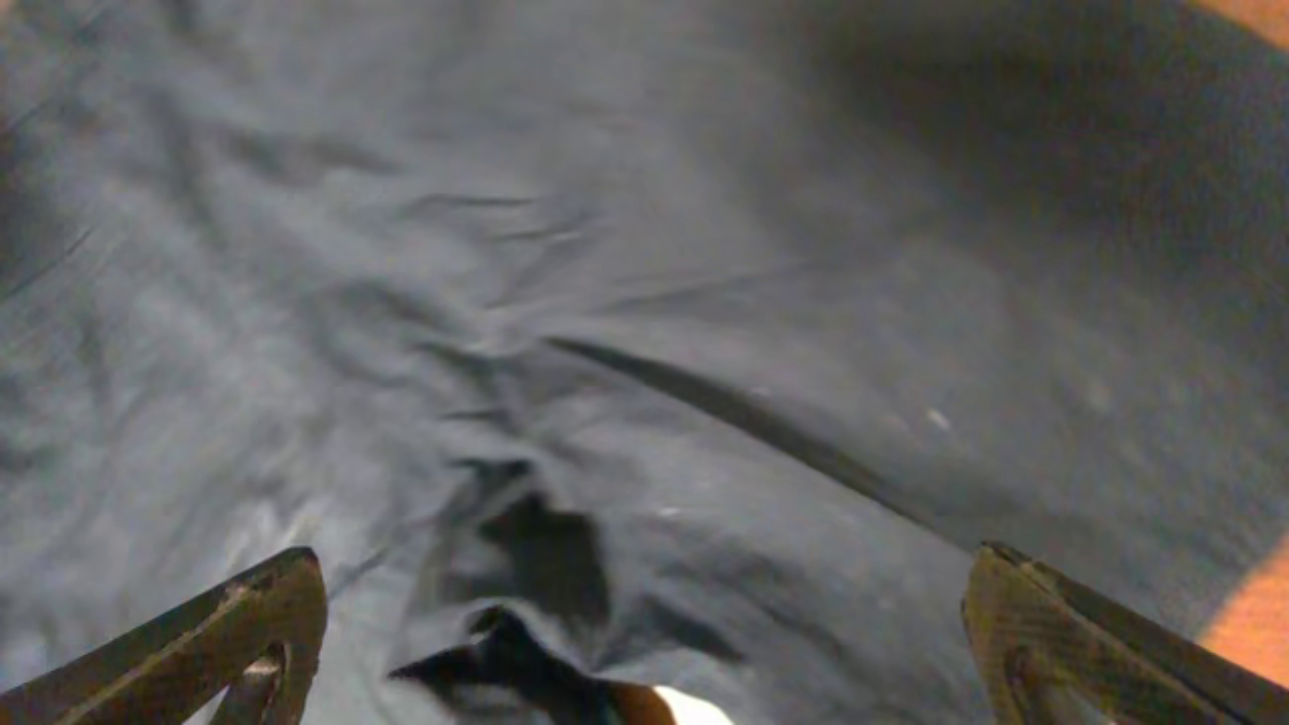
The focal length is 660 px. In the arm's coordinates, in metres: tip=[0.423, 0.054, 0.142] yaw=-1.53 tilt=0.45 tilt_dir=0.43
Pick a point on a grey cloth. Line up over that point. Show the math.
Grey cloth: pixel (633, 313)
Spot straight below the gripper: (714, 447)
Gap right in the picture ≈ -0.031 m
Gap up in the picture ≈ 0.050 m
Picture right, in the arm's axes = (cos(yaw), sin(yaw)) = (cos(-1.53), sin(-1.53)) = (0.041, -0.999)
Picture up, in the arm's axes = (-sin(yaw), cos(yaw)) = (0.999, 0.041)
Move = gap right × picture right + gap up × picture up = -0.031 × (0.041, -0.999) + 0.050 × (0.999, 0.041) = (0.049, 0.033) m
Target = tip + move = (0.423, 0.054) + (0.049, 0.033) = (0.472, 0.087) m
Length of the move = √(0.049² + 0.033²) = 0.059 m
Already lined up (within 0.02 m)? 0.059 ≥ 0.02, so no
